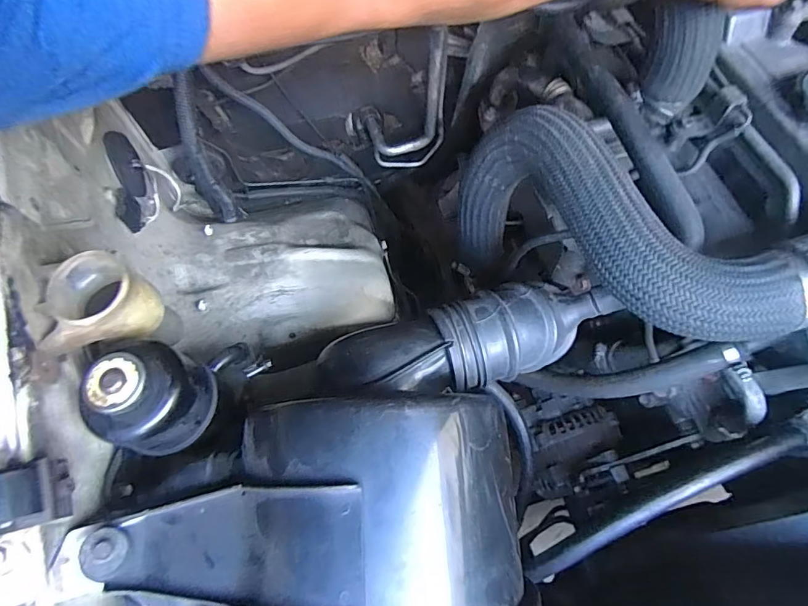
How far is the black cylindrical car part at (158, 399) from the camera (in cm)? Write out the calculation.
Edge pixels: (79, 398), (219, 398)
Real size ≈ 9.8 cm
Apparent size = 219 - 79 = 140 px
Focal length ≈ 480 px
Distance from the camera = focal length · real size / apparent size = 480 · 9.8 / 140 = 33.6 cm
